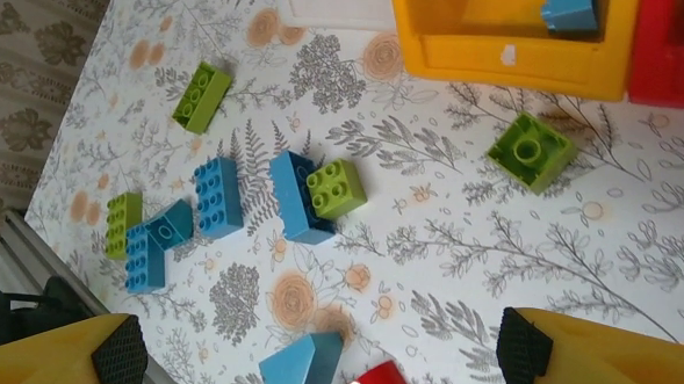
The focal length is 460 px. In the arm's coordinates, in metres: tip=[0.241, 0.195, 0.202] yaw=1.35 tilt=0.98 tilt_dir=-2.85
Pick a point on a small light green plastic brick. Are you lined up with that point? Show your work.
Small light green plastic brick: pixel (533, 153)
Going straight down, the gripper lands at: (534, 331)
Gap right in the image ≈ 0.020 m
Gap up in the image ≈ 0.090 m
Image right, in the arm's axes = (cos(yaw), sin(yaw)) = (cos(1.35), sin(1.35)) = (0.219, 0.976)
Image up, in the arm's axes = (-sin(yaw), cos(yaw)) = (-0.976, 0.219)
Move = gap right × image right + gap up × image up = 0.020 × (0.219, 0.976) + 0.090 × (-0.976, 0.219) = (-0.083, 0.039) m
New position = tip + move = (0.241, 0.195) + (-0.083, 0.039) = (0.158, 0.234) m
Length of the move = √((-0.083)² + 0.039²) = 0.092 m
Lined up (within 0.02 m)? 0.092 ≥ 0.02, so no
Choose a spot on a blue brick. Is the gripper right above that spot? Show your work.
Blue brick: pixel (290, 168)
Going straight down, the gripper lands at: (534, 331)
Gap right in the image ≈ -0.135 m
Gap up in the image ≈ 0.111 m
Image right, in the arm's axes = (cos(yaw), sin(yaw)) = (cos(1.35), sin(1.35)) = (0.219, 0.976)
Image up, in the arm's axes = (-sin(yaw), cos(yaw)) = (-0.976, 0.219)
Move = gap right × image right + gap up × image up = -0.135 × (0.219, 0.976) + 0.111 × (-0.976, 0.219) = (-0.138, -0.107) m
New position = tip + move = (0.241, 0.195) + (-0.138, -0.107) = (0.103, 0.088) m
Length of the move = √((-0.138)² + (-0.107)²) = 0.175 m
Lined up (within 0.02 m)? 0.175 ≥ 0.02, so no
